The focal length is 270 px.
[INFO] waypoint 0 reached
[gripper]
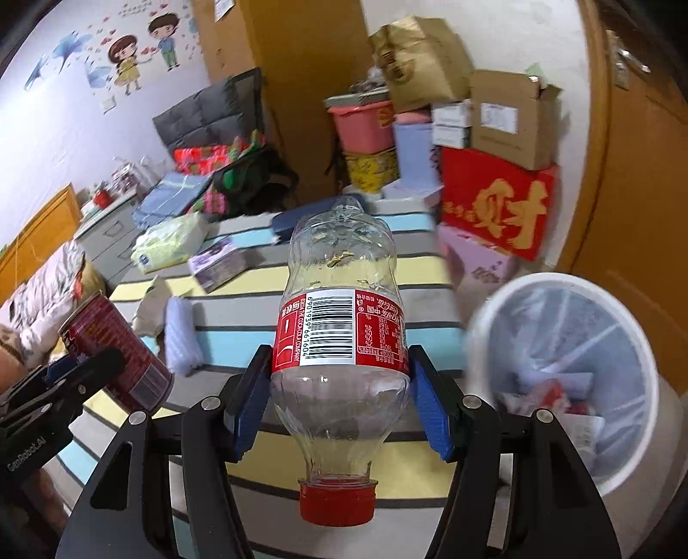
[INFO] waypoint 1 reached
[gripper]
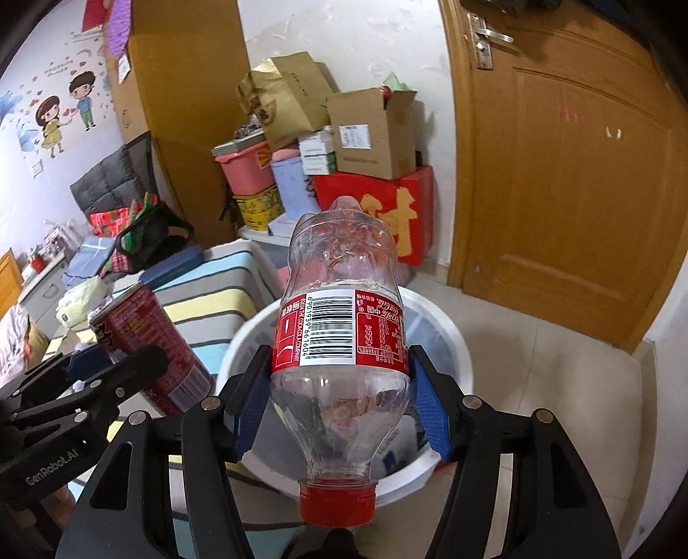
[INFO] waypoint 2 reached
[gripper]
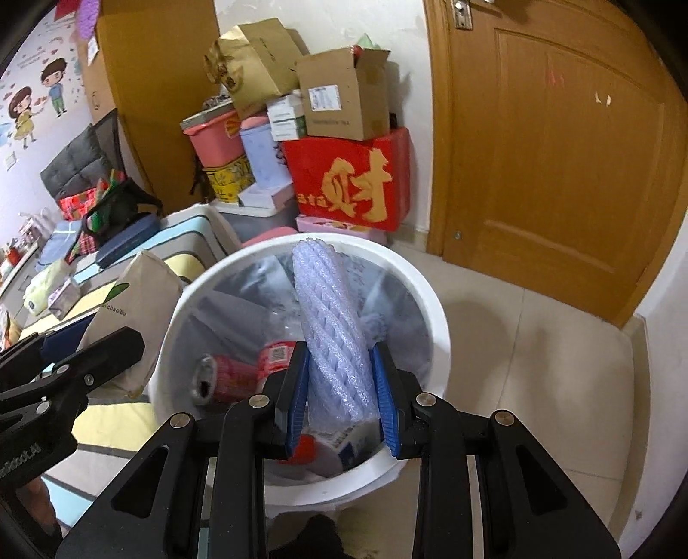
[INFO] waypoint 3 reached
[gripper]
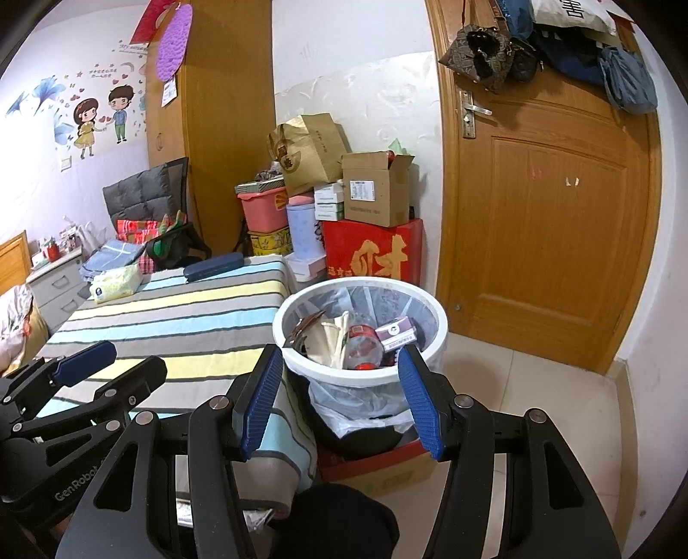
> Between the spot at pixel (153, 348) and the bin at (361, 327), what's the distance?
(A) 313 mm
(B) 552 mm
A
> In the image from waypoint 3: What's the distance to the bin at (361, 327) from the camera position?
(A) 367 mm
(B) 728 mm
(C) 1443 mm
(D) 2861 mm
A
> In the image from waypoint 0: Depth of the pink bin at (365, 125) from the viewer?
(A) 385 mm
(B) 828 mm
B
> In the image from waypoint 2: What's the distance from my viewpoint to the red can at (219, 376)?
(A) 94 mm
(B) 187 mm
B
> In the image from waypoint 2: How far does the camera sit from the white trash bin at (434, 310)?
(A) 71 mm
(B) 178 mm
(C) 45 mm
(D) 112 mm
B
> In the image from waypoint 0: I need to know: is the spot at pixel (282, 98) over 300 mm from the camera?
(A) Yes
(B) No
A
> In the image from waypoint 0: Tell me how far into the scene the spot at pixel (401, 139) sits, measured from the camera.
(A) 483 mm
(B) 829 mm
B
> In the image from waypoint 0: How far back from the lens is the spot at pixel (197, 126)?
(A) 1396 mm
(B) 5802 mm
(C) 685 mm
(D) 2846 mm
C
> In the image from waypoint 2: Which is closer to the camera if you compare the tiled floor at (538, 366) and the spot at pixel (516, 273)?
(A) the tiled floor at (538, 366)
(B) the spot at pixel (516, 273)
A
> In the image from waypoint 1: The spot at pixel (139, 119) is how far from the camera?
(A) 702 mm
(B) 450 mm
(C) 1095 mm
A
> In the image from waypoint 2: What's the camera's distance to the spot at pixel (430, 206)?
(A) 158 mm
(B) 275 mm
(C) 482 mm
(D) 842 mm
D
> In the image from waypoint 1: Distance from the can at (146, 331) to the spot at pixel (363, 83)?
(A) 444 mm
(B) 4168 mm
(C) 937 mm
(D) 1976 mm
C
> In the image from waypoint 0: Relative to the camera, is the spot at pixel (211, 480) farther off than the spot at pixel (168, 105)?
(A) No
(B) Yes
A
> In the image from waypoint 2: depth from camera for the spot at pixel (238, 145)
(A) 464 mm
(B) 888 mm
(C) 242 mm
B
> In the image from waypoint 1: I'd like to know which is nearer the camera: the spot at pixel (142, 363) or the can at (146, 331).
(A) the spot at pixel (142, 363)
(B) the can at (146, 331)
A
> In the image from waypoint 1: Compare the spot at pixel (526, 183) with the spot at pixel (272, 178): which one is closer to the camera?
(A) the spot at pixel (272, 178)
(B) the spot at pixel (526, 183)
B
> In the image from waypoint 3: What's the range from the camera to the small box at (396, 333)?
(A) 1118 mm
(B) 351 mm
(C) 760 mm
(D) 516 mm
B
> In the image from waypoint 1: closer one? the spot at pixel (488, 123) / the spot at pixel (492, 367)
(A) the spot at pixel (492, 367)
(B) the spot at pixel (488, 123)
B
